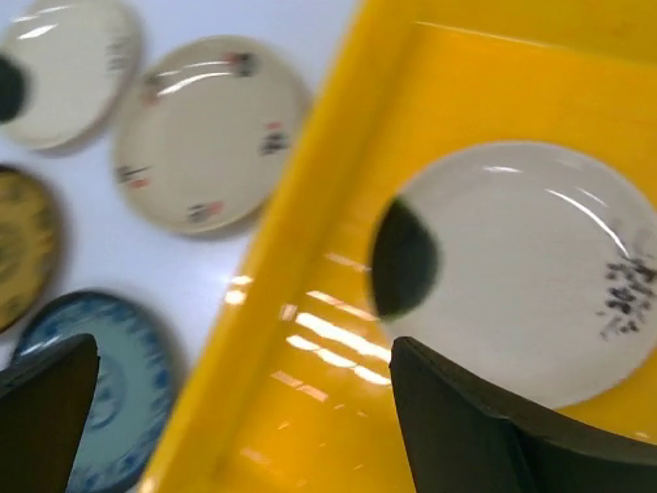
In the camera's frame, what displacement brings the cream blotched plate at (211,120) to where the yellow bin at (278,483) is? Give left/right, up/down and forward/back.
(A) left 4.7 centimeters, then down 24.4 centimeters, then back 6.1 centimeters (B) right 4.7 centimeters, then down 24.4 centimeters, then back 6.1 centimeters (C) left 4.7 centimeters, then up 24.4 centimeters, then back 6.1 centimeters (D) right 4.7 centimeters, then up 24.4 centimeters, then back 6.1 centimeters
Answer: B
Should the cream blotched plate at (211,120) go down or up in the frame in order to reach the dark blotch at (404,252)?
(A) up (B) down
Answer: B
In terms of the image's left and right, which way does the cream blotched plate at (211,120) go to reach the dark blotch?
(A) right (B) left
Answer: A
Does the width of the dark blotch fall short of 9.5 centimeters?
(A) No (B) Yes
Answer: B
